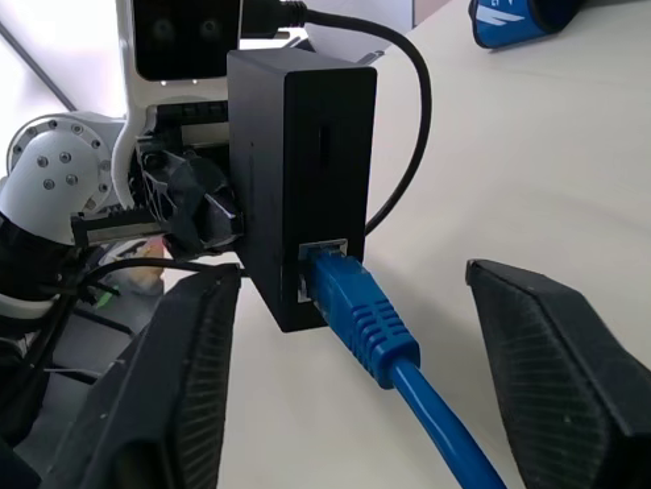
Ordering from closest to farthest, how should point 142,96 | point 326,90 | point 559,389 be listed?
point 559,389 → point 326,90 → point 142,96

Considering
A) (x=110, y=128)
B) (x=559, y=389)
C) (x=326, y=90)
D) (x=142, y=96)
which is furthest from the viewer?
(x=110, y=128)

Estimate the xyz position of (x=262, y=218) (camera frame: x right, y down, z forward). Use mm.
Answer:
(-17, -7, 139)

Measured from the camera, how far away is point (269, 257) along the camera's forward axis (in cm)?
13.7

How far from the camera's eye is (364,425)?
0.839ft

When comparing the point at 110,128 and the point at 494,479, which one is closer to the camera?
the point at 494,479

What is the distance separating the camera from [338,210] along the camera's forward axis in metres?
0.125

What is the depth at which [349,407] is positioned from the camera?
26.9 centimetres

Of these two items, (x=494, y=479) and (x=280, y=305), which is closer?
(x=494, y=479)

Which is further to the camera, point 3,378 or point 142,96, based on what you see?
point 3,378

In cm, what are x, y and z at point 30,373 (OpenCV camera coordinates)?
(-17.4, 7.7, 30.0)

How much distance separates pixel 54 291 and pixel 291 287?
218mm

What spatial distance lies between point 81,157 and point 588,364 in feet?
0.849

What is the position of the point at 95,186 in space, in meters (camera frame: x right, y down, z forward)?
(-0.122, -0.031, 0.270)

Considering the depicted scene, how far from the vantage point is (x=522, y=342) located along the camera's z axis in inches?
3.20

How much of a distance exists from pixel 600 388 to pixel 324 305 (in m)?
0.070

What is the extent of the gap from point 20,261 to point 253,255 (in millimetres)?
190

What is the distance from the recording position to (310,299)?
0.439 ft

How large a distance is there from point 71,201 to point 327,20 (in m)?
0.160

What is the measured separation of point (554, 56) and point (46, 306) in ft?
1.423

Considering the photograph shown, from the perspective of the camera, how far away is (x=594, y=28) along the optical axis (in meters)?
0.442

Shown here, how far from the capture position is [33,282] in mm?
280

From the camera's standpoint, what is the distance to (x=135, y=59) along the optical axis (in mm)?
184
